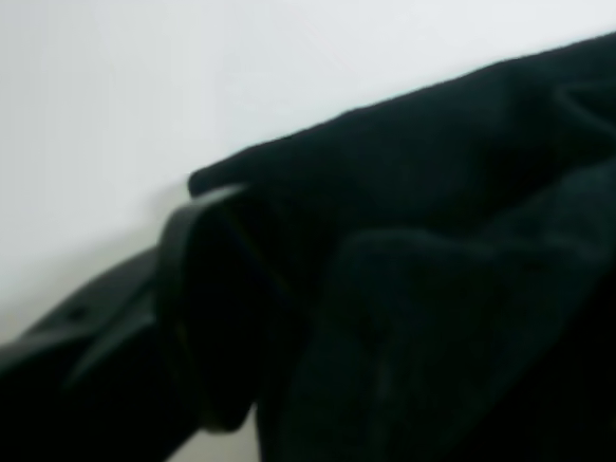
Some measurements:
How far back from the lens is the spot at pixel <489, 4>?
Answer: approx. 127 millimeters
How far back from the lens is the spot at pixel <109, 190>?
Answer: approx. 152 millimeters
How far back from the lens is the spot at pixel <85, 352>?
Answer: approx. 78 millimeters
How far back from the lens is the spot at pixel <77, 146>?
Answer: approx. 154 millimeters
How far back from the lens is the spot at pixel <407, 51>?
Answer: approx. 130 millimeters
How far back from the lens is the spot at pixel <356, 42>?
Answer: approx. 135 millimeters
